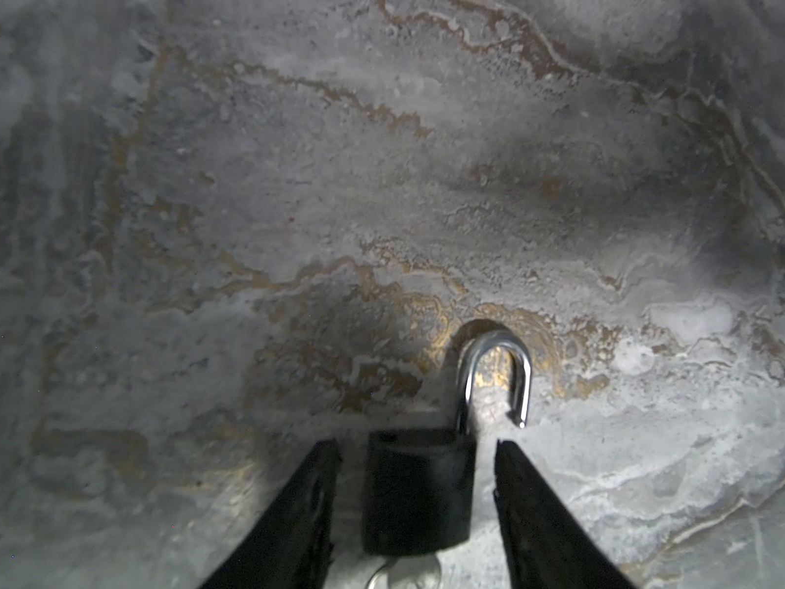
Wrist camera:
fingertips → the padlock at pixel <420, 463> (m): 0.005
